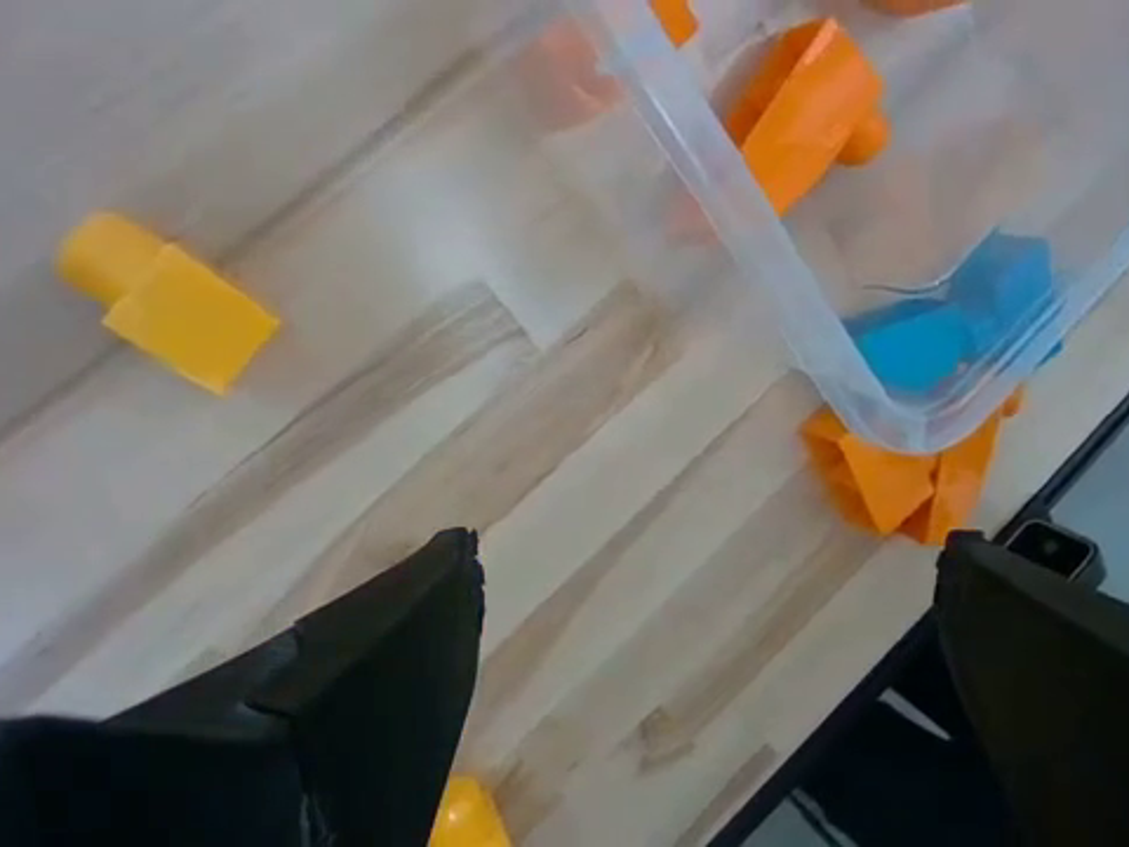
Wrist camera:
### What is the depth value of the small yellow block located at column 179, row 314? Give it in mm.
228

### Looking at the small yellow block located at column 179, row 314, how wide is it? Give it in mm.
31

